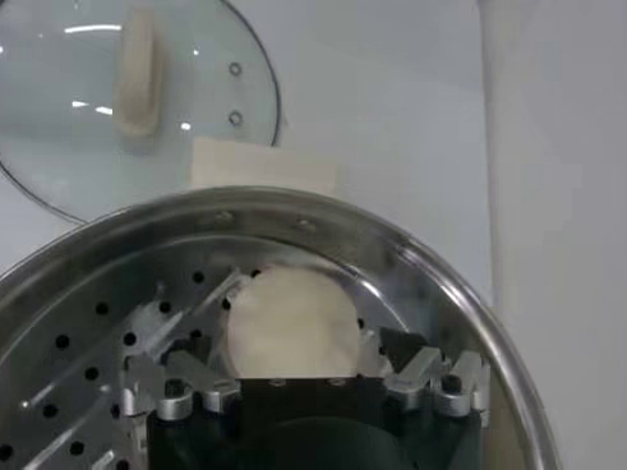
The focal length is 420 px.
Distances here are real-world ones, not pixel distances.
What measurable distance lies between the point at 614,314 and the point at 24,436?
0.46m

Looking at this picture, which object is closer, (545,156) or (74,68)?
(74,68)

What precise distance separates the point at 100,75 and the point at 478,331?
39.4cm

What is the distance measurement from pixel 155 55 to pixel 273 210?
0.26m

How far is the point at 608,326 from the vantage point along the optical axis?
402mm

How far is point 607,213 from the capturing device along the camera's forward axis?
419 millimetres

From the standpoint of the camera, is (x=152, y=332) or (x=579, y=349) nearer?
(x=152, y=332)

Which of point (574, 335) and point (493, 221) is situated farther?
point (493, 221)

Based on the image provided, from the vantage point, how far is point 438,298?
0.757 ft

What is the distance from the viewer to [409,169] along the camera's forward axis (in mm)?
498

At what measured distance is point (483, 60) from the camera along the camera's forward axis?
58.2 cm

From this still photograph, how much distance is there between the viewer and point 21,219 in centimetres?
34.0

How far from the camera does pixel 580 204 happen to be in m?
0.44

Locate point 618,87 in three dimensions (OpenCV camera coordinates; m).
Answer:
(0.291, -0.141, 0.428)

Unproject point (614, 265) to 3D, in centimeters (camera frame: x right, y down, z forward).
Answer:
(27.5, 2.8, 40.6)

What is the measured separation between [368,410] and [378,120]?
0.40m

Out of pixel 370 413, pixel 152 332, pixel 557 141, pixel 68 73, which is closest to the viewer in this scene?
pixel 370 413

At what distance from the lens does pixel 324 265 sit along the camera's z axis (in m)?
0.27

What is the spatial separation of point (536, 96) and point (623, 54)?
3.59 inches

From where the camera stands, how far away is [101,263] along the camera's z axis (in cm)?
20.9

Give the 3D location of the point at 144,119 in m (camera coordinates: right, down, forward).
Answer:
(-0.149, -0.102, 0.360)

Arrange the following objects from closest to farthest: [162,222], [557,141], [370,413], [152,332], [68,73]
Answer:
[370,413], [162,222], [152,332], [68,73], [557,141]

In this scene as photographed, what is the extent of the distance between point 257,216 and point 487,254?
1.243 ft
